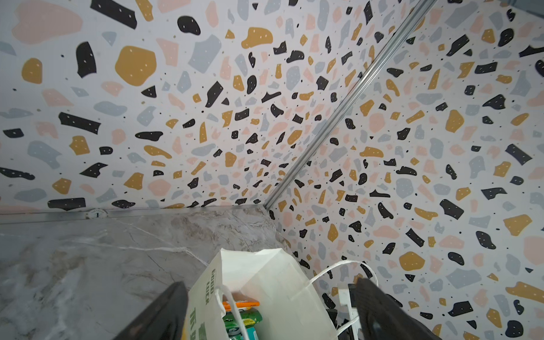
[request] What's the depth of pixel [275, 108] in this frame?
[reply] 59.2 centimeters
[request] What's the depth of pixel [283, 11] in this frame?
[reply] 43.0 centimeters
[request] What's the depth of pixel [505, 286] in this frame?
[reply] 49.6 centimeters
[request] What's the depth of pixel [401, 168] in this frame?
[reply] 65.9 centimeters
[request] What's the depth of pixel [476, 211] in this frame?
[reply] 54.6 centimeters
[request] What's the depth of pixel [216, 27] in this frame?
[reply] 37.9 centimeters
